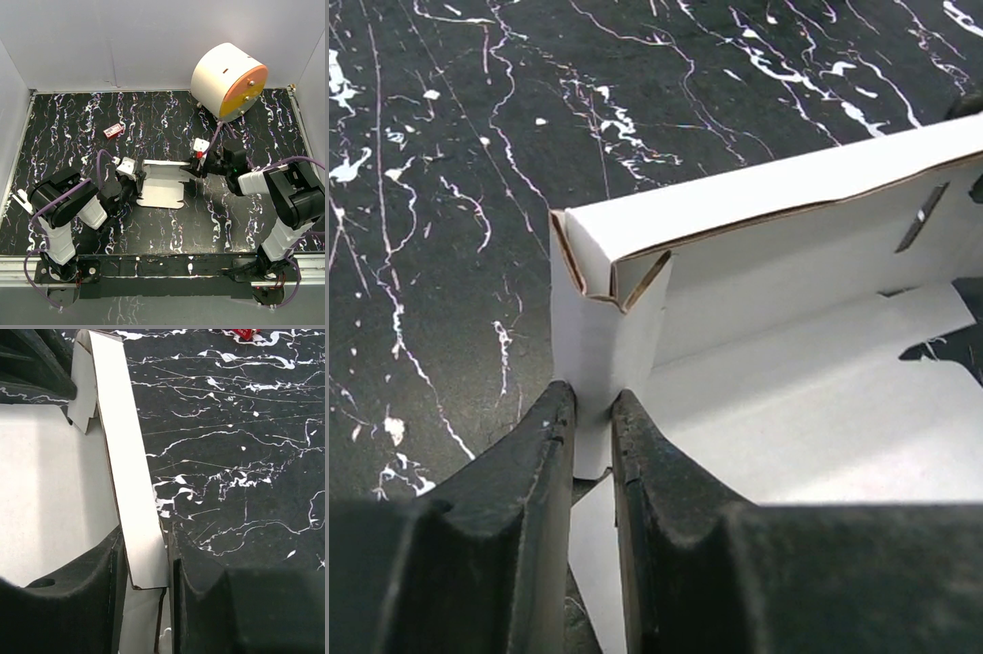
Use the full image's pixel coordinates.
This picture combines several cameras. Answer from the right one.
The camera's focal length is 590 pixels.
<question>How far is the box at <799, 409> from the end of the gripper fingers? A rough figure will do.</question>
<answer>8cm</answer>
